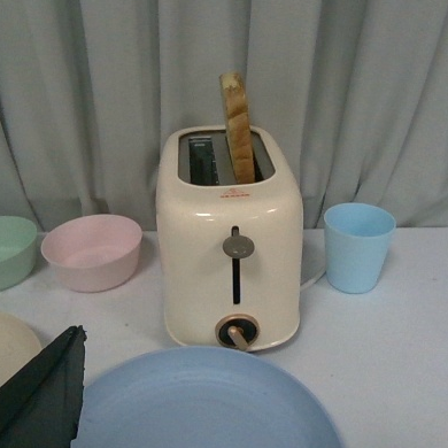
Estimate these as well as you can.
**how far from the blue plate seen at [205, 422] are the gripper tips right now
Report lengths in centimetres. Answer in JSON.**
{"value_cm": 30.0}

